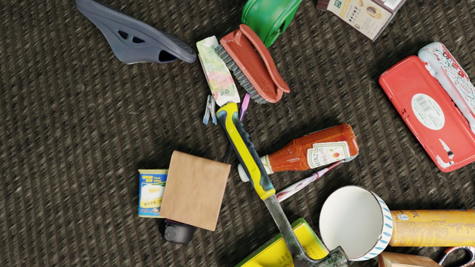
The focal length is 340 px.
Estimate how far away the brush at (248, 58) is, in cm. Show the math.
Edge pixels: (229, 33), (278, 101)
True size across the line of sight ≈ 14.7 cm
Size in pixels = sqrt((278 - 229)^2 + (101 - 33)^2) = 84 px
Depth = focal length * true size / size in pixels = 340 * 14.7 / 84 = 59.5 cm
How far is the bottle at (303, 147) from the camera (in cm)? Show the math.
Edge pixels: (263, 165), (356, 138)
True size across the line of sight ≈ 16.9 cm
Size in pixels = sqrt((356 - 263)^2 + (165 - 138)^2) = 97 px
Depth = focal length * true size / size in pixels = 340 * 16.9 / 97 = 59.2 cm
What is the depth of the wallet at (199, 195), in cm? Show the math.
Edge pixels: (201, 157), (185, 223)
True size across the line of sight ≈ 11.4 cm
Size in pixels = sqrt((201 - 185)^2 + (223 - 157)^2) = 68 px
Depth = focal length * true size / size in pixels = 340 * 11.4 / 68 = 57.0 cm
